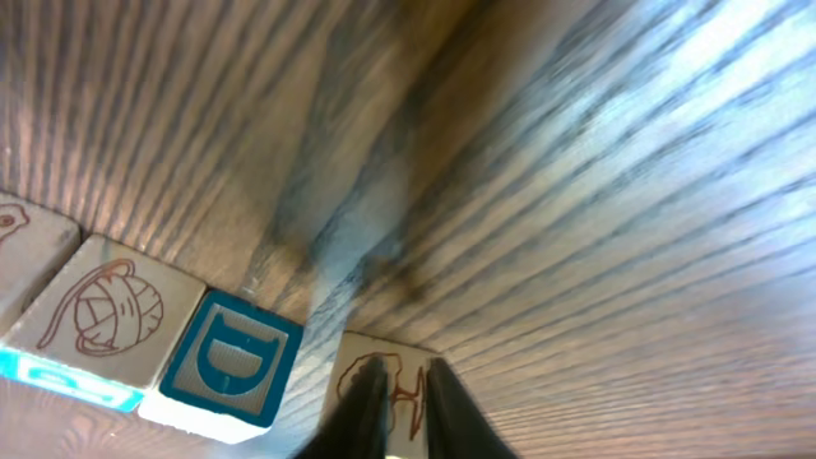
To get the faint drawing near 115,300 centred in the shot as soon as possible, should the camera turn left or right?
left
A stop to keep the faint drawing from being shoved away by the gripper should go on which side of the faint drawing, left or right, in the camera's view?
left
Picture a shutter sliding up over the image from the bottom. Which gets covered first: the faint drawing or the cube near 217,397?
the cube
